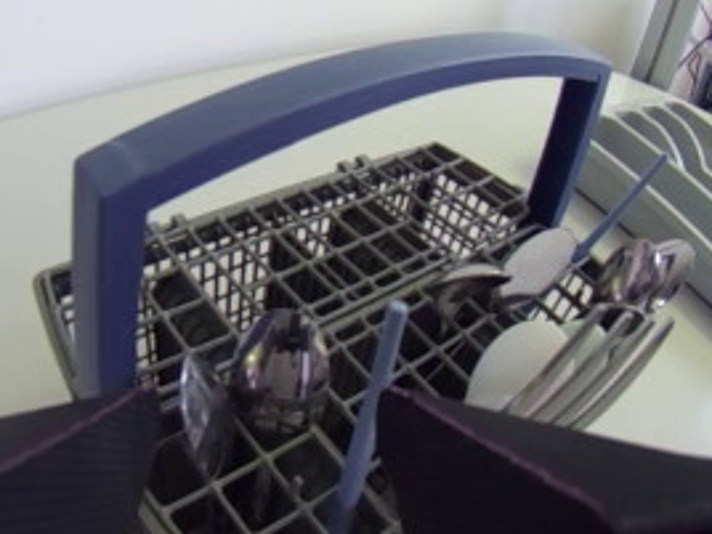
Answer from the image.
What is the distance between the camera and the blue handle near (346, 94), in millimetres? Roughly 134 millimetres.
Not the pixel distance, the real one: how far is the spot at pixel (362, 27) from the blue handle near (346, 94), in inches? Roughly 26.0 inches.
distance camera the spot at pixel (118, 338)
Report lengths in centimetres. Roughly 12.8 centimetres.
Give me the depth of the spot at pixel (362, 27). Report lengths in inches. Roughly 29.1 inches.
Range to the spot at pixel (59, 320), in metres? Roughly 0.188 metres.
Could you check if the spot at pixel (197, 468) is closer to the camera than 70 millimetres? No.
